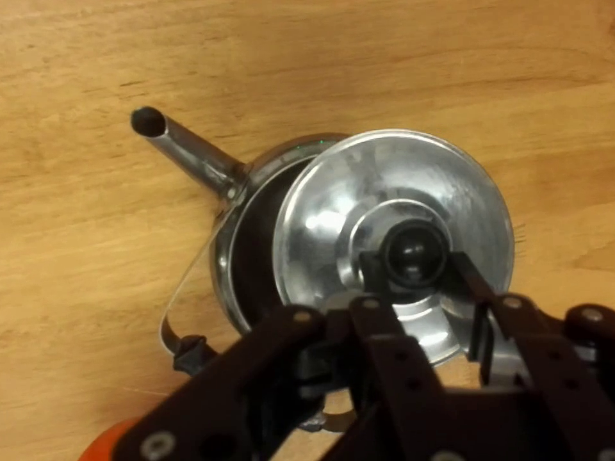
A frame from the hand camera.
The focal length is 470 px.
Q: How far does the knob located at [415, 247] lie from the point of view of this shot?
A. 0.315 m
B. 0.170 m
A: B
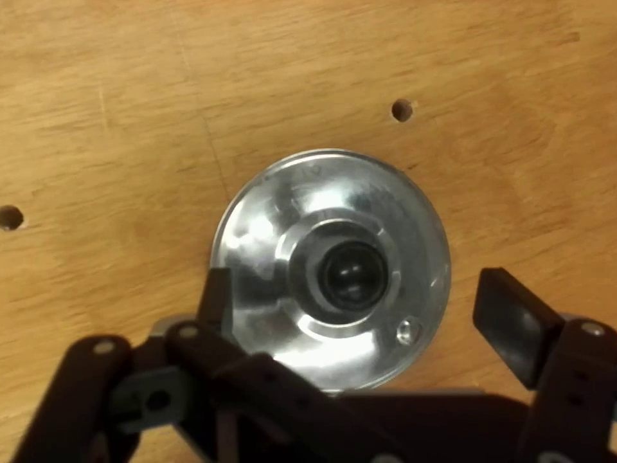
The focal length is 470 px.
Q: How far does the point at [391, 299] lie from the point of view of this shot?
A. 0.193 m
B. 0.094 m
C. 0.046 m
A: A
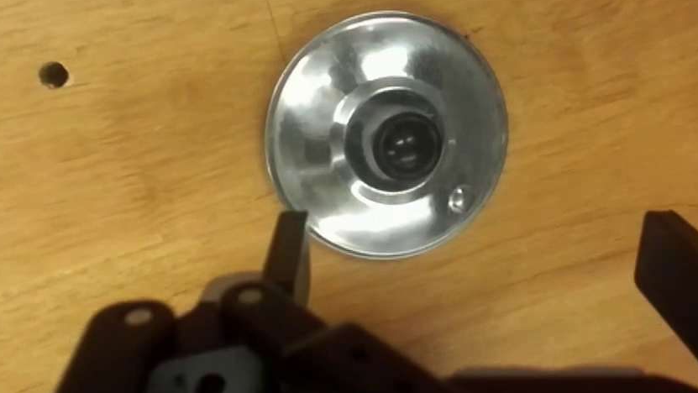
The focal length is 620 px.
Q: How far does the lid located at [312, 150] lie from the point of view of this shot?
A. 0.512 m
B. 0.238 m
A: B
